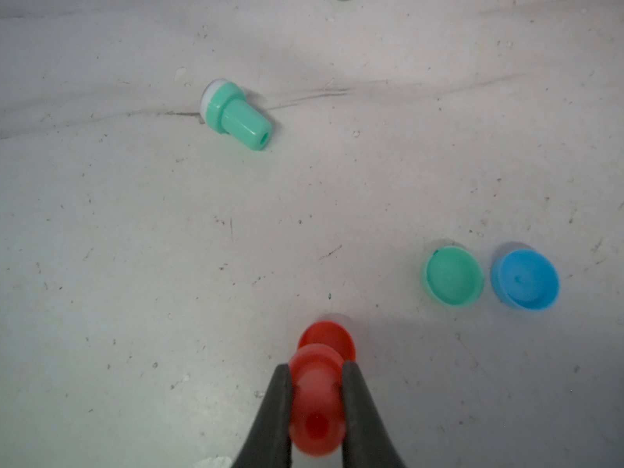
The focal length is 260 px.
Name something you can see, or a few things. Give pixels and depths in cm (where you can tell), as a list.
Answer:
- blue cap [524, 279]: 12.5 cm
- red cap [327, 338]
- red stamp [316, 404]: 7.4 cm
- green stamp [234, 116]: 13.8 cm
- loose green cap [452, 275]: 12.8 cm

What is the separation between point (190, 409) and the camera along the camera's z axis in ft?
0.410

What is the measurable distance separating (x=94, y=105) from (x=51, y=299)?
0.115 metres

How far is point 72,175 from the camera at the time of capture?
16.0cm

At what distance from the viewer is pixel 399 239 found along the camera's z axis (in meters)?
0.136

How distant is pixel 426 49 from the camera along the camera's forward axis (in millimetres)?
163

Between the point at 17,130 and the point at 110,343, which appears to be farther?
the point at 17,130

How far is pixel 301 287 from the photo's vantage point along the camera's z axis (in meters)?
0.134

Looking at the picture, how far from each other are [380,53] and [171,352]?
0.659 ft

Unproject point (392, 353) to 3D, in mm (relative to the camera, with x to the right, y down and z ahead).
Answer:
(38, 52, 124)

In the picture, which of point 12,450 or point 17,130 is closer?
point 12,450

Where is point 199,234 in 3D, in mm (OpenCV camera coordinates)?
(-62, 0, 145)

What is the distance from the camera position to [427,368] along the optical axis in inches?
4.78

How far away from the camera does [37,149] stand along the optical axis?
167mm

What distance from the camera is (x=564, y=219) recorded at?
133mm

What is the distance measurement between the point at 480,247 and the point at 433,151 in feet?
0.180
